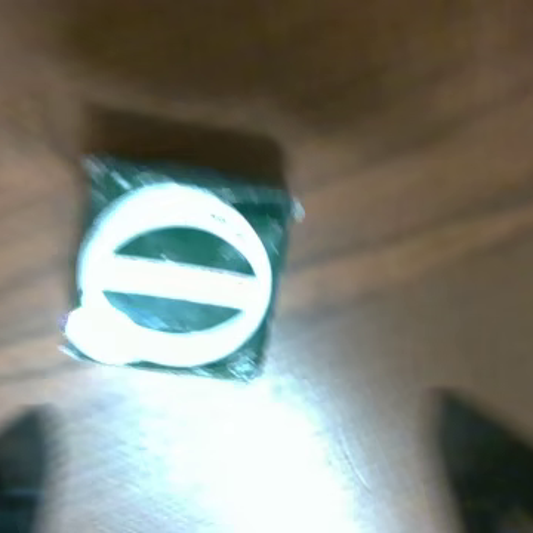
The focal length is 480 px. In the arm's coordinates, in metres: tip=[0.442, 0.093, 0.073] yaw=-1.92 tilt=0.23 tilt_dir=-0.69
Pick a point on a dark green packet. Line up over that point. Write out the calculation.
Dark green packet: pixel (182, 250)
Spot straight below the gripper: (216, 346)
Offset right in the picture ≈ -0.009 m
Offset up in the picture ≈ 0.029 m
Picture right, in the arm's axes = (cos(yaw), sin(yaw)) = (cos(-1.92), sin(-1.92)) = (-0.342, -0.940)
Picture up, in the arm's axes = (-sin(yaw), cos(yaw)) = (0.940, -0.342)
Move = offset right × picture right + offset up × picture up = -0.009 × (-0.342, -0.940) + 0.029 × (0.940, -0.342) = (0.030, -0.001) m
New position = tip + move = (0.442, 0.093) + (0.030, -0.001) = (0.472, 0.092) m
Length of the move = √(0.030² + (-0.001)²) = 0.030 m
Lined up to begin with (within 0.02 m)? 0.030 ≥ 0.02, so no
